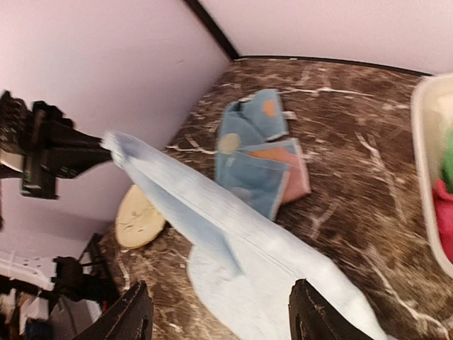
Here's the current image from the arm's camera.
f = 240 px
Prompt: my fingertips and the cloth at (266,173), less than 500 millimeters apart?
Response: Yep

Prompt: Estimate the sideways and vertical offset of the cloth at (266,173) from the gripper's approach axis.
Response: Right: 76 millimeters, then down: 89 millimeters

